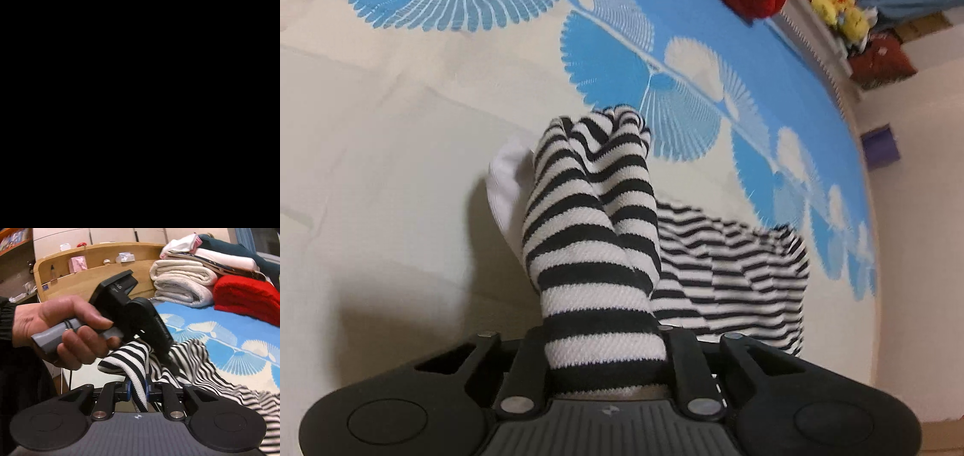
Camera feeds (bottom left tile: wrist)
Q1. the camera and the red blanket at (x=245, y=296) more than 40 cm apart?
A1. yes

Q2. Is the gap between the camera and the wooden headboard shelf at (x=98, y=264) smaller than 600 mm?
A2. no

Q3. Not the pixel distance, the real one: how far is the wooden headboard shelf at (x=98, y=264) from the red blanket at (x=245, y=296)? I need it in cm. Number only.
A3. 106.8

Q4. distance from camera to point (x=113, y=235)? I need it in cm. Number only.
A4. 84.8

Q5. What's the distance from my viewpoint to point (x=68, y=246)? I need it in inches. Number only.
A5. 26.3

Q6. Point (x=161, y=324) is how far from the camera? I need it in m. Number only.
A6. 0.197

